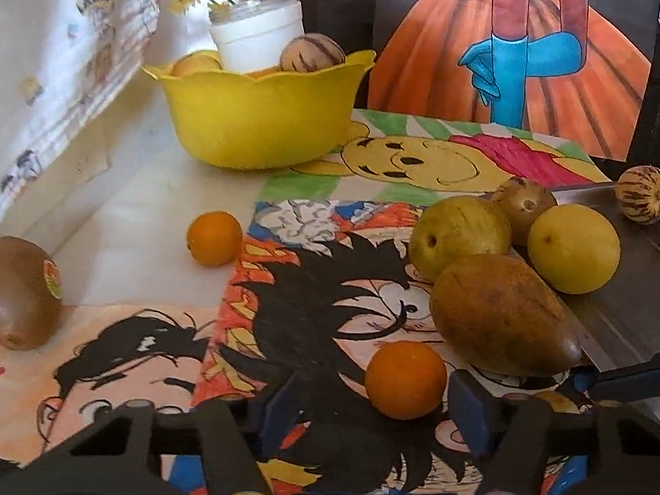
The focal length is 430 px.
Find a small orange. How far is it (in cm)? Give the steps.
Pixel: (406, 377)
Edges: (400, 420), (410, 341)
Apparent size = √((410 - 400)² + (420 - 341)²) = 80 px
Real size ≈ 3.2 cm
Depth = focal length × real size / apparent size = 430 × 3.2 / 80 = 17.2 cm
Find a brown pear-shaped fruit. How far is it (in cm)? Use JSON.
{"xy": [14, 281], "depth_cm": 15.6}
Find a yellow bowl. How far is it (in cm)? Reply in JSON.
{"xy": [236, 121], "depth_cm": 31.4}
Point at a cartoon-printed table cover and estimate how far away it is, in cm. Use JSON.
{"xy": [323, 286], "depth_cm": 24.1}
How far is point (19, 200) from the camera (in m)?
0.200
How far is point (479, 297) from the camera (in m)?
0.177
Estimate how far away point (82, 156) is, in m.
0.274
